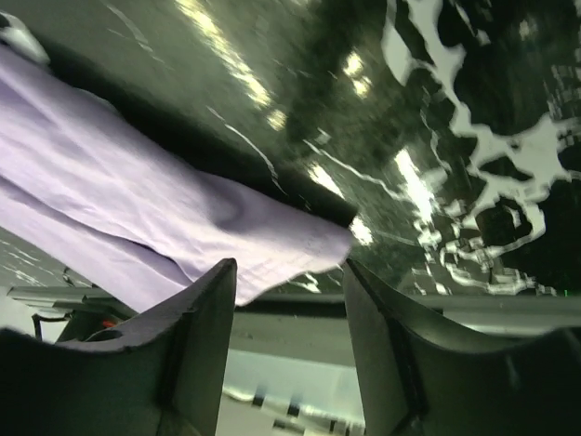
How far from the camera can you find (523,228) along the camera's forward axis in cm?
14.0

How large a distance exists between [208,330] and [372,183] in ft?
0.275

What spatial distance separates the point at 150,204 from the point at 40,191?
0.094 meters

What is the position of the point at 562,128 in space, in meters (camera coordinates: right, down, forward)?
(0.078, -0.026, 0.103)

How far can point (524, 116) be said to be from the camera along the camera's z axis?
0.103m

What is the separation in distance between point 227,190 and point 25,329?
33.52 inches

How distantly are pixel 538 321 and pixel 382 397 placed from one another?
158mm

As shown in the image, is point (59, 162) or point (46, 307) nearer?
point (59, 162)

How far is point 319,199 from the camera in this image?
0.540ft

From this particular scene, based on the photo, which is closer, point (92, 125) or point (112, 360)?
point (112, 360)

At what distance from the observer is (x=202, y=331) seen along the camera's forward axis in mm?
95

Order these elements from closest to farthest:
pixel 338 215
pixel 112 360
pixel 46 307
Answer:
pixel 112 360 < pixel 338 215 < pixel 46 307

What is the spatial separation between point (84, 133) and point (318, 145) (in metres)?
0.094

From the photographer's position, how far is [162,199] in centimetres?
15.8

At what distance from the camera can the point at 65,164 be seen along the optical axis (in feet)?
0.568

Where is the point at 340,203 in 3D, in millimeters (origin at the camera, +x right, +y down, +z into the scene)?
(22, -7, 162)

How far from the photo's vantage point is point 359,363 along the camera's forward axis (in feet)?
0.391

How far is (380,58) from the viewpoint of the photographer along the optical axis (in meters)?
0.102

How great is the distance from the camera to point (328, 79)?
4.43 inches

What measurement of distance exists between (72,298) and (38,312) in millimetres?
323

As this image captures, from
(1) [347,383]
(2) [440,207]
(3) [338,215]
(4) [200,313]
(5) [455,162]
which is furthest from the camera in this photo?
(1) [347,383]

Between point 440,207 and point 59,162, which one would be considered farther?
point 59,162

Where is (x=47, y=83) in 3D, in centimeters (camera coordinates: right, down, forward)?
(-9.5, -5.3, 14.1)
